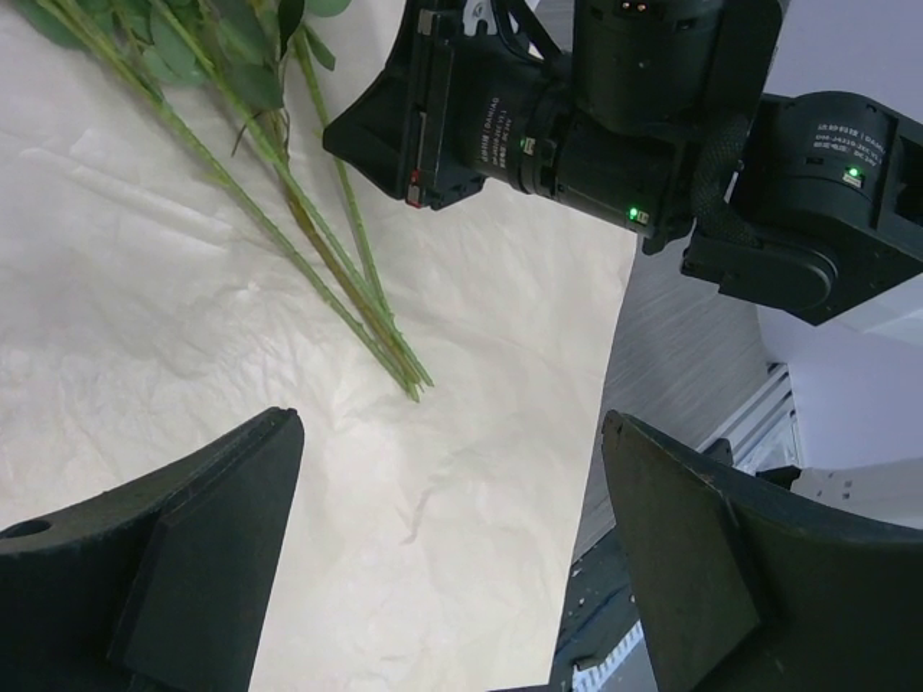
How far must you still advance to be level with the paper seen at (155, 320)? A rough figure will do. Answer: 5 inches
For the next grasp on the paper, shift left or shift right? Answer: left
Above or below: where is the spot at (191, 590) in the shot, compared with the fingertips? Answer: below
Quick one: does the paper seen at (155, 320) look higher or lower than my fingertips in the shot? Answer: higher
